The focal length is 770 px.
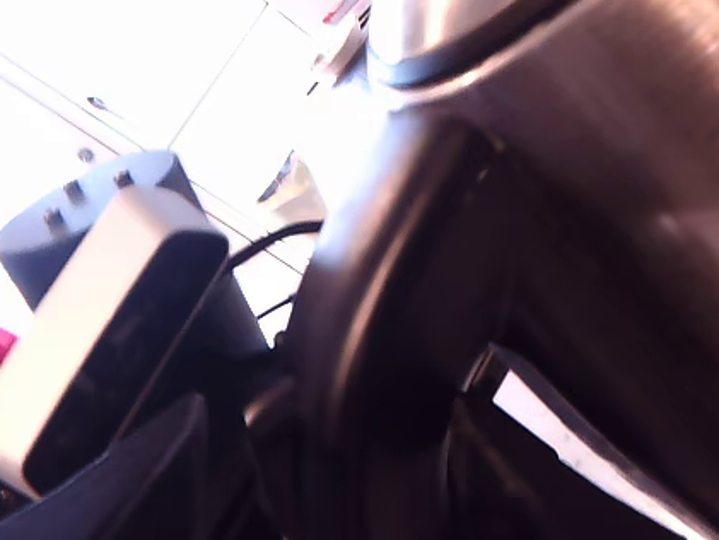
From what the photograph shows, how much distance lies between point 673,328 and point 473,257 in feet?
0.10

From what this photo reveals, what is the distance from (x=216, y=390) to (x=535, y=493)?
129mm

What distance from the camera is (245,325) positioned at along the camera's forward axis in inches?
8.73

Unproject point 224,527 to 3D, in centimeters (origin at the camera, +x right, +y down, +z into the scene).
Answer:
(-3.3, 6.3, 19.0)

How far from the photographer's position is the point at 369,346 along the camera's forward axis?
11.5 centimetres

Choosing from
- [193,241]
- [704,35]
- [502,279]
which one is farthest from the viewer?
[193,241]

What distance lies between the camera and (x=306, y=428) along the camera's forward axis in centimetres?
12.2

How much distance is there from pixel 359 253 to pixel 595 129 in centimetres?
3.7

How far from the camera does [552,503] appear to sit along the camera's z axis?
0.10 meters

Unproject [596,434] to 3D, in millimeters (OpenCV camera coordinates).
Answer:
(41, 29, 139)

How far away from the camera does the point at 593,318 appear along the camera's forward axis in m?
0.13

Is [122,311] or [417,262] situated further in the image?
[122,311]

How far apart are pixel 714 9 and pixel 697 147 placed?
17mm

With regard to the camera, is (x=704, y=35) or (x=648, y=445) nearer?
(x=704, y=35)

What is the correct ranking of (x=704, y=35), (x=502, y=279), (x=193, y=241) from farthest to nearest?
(x=193, y=241), (x=502, y=279), (x=704, y=35)

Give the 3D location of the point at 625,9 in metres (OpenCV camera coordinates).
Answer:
(0.032, -0.031, 0.094)

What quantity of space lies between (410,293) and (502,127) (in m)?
0.03

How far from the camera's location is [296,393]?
0.408ft

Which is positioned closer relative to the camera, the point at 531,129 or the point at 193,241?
the point at 531,129

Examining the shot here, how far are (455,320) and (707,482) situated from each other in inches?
1.96

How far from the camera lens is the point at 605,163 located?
4.23 inches

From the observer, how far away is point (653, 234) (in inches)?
4.37

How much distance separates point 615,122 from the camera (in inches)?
4.03
